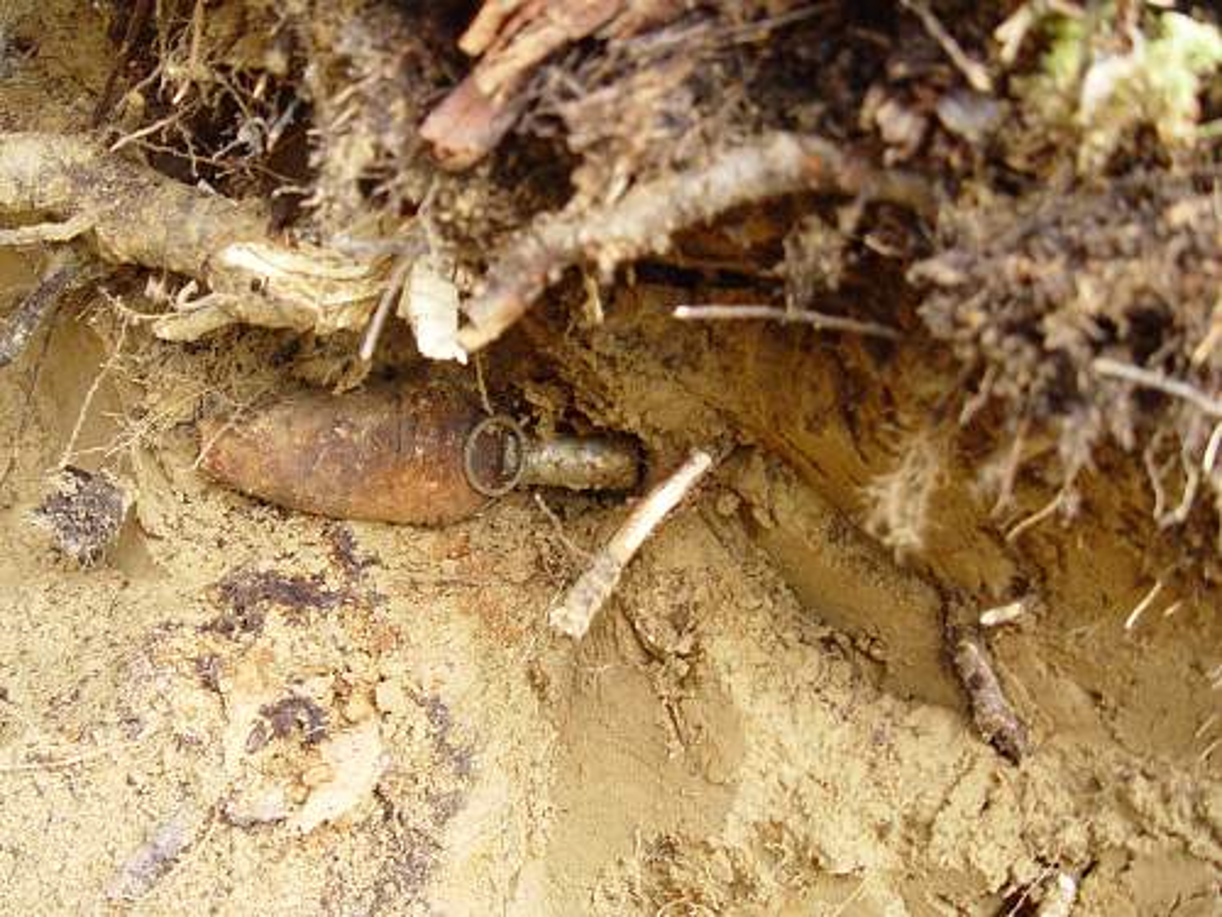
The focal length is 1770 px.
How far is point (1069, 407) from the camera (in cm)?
64.5
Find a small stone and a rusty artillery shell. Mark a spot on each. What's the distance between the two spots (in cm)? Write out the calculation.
Small stone: at (84, 512), depth ≈ 88.5 cm
Rusty artillery shell: at (402, 453), depth ≈ 87.1 cm
Gap in the image plane ≈ 16.3 cm
Depth gap = 88.5 - 87.1 = 1.4 cm
Straight-line distance = √(gap in the image plane² + depth gap²) = √(16.3² + 1.4²) = 16.4 cm
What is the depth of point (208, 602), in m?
0.856
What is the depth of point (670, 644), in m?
0.832
